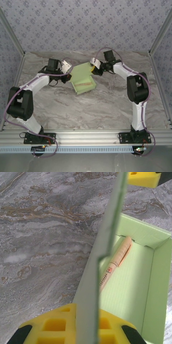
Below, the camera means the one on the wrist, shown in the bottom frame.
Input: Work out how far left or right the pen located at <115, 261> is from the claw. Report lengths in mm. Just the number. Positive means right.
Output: 59
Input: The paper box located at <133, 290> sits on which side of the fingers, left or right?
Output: right
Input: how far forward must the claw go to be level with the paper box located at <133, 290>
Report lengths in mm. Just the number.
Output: 99
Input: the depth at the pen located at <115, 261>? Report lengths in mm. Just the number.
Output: 209
